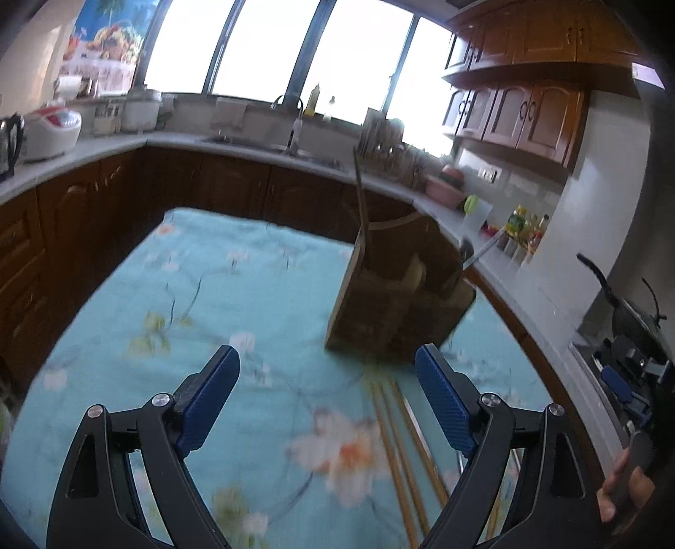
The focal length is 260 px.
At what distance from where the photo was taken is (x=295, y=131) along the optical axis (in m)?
1.378

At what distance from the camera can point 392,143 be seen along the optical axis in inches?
54.94

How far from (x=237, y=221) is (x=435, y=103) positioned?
1.862 meters

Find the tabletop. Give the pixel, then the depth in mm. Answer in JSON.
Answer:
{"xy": [190, 296], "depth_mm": 313}

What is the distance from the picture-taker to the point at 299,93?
1484 millimetres

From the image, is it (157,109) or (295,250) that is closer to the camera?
(295,250)

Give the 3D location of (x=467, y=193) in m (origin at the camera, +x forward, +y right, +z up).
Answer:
(1.549, 0.991, 0.584)

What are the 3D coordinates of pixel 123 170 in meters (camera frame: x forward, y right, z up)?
(0.869, -0.943, 0.499)

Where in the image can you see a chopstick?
(361, 203)

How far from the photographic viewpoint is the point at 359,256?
255 millimetres

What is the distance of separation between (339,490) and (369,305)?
7.47 inches

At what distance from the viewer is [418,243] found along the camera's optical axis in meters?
0.297

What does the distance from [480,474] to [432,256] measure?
28.7 centimetres

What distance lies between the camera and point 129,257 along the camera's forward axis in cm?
32.9

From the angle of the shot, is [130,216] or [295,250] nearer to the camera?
[295,250]

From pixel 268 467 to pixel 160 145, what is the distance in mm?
1389

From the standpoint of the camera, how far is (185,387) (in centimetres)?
7.7

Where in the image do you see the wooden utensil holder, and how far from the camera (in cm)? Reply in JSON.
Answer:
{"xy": [397, 304], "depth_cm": 27.1}

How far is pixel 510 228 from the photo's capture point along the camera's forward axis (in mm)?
1050

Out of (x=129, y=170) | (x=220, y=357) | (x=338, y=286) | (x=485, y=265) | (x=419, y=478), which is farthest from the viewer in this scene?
(x=129, y=170)
